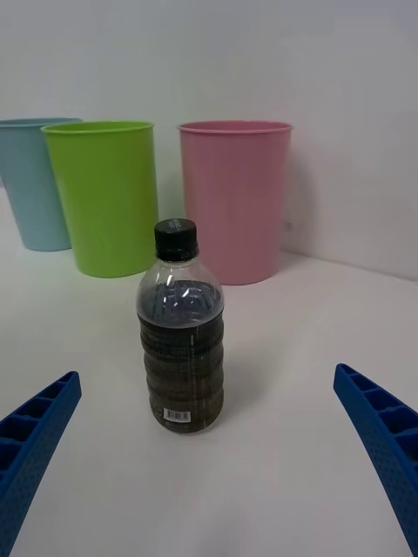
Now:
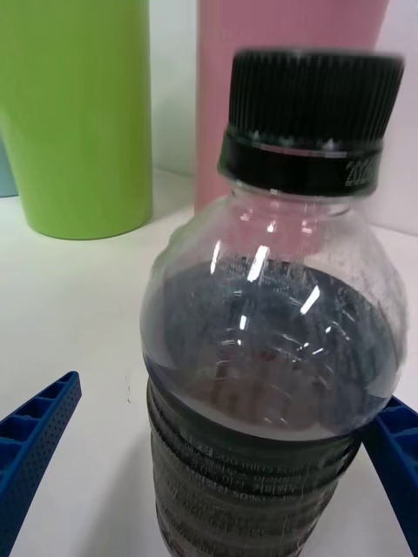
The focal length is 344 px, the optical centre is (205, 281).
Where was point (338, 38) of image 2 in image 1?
[258, 159]
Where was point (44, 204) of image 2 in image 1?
[89, 254]
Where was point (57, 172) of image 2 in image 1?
[98, 235]
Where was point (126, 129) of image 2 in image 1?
[140, 207]
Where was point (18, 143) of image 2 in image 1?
[75, 218]
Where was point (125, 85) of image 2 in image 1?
[140, 183]
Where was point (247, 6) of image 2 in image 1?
[205, 146]
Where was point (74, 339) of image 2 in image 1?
[107, 333]
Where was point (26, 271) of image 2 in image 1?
[77, 296]
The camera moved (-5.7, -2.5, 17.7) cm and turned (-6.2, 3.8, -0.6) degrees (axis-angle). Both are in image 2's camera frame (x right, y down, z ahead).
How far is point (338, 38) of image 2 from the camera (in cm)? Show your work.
Same point in image 1: (258, 159)
Lens distortion: too large to triangulate
Estimated depth ≈ 24.9 cm
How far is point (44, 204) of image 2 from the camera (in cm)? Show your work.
Same point in image 1: (89, 254)
Lens distortion: small
Corrected for the turn = (89, 254) rotated by (6.2, -3.8, 0.6) degrees = (61, 213)
Disparity in x = 61 - 44 = 17 px
Pixels from centre = 61 - 205 = -144 px
Depth = (focal length * move right - pixels from centre * move ahead) / disparity = (344 * (-5.7) - (-144) * 17.7) / 17 = (-1960.8 - (-2548.8)) / 17 = 588 / 17 = 34.6 cm
